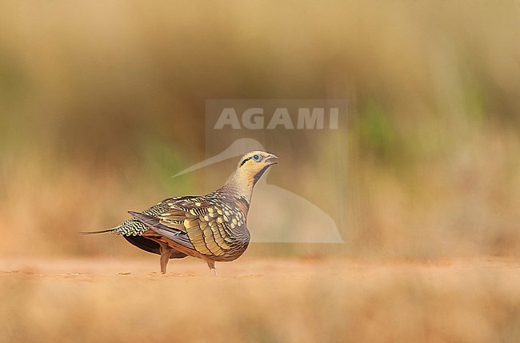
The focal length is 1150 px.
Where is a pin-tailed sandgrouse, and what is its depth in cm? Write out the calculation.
Position in the image: (199, 220)
Endpoints: (84, 233), (276, 162)
Size in the image = √((276 − 84)² + (233 − 162)²) = 205 px
Physical size ≈ 30.0 cm
Depth = focal length × physical size ÷ size in the image = 1150 × 30.0 ÷ 205 = 168.3 cm
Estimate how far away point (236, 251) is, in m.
1.70
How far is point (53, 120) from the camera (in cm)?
174.2
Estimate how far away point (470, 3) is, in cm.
172.6
